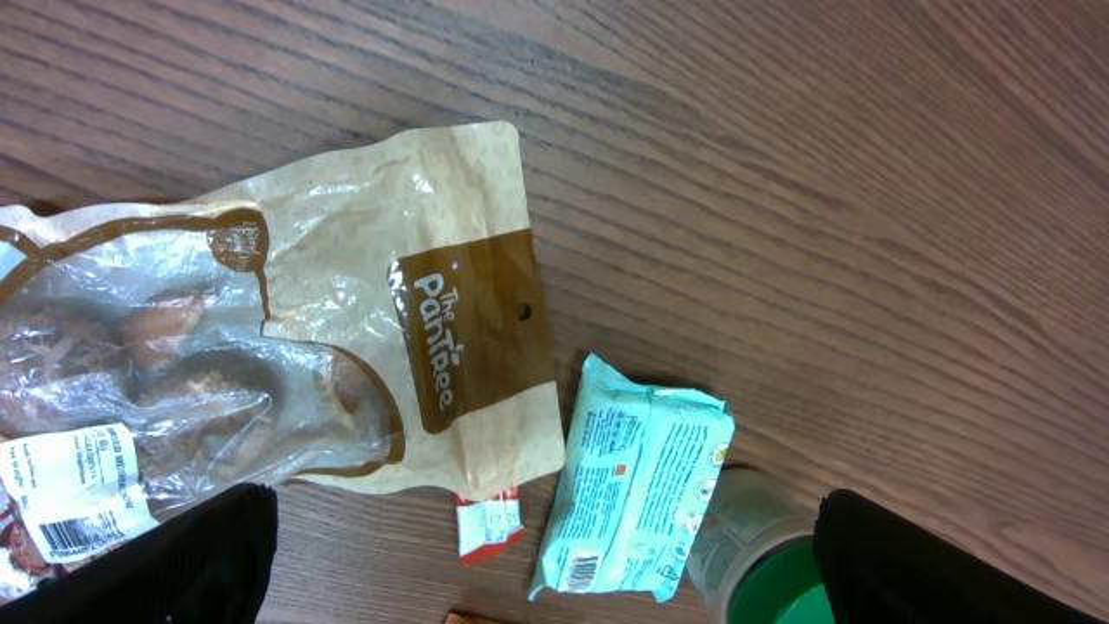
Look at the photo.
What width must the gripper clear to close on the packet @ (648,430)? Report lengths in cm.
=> 7.0 cm
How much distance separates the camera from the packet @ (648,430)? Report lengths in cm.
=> 24.7 cm
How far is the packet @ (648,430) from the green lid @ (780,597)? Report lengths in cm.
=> 8.1 cm
